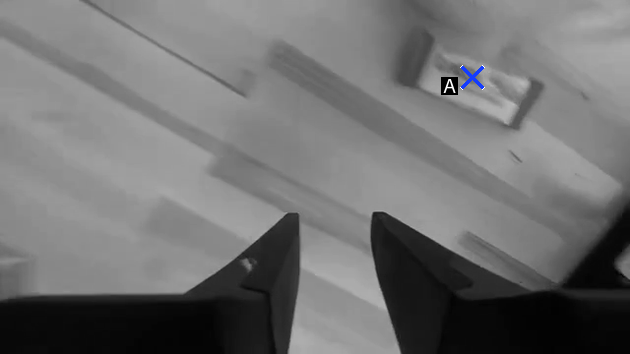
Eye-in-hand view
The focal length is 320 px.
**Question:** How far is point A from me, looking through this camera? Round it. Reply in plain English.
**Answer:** The distance between the camera and point A comes out to 20 centimeters.

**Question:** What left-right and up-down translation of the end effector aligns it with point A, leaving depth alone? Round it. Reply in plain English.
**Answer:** To center point A on the tool axis, the gripper moves 9 centimeters to the right and 4 centimeters up.

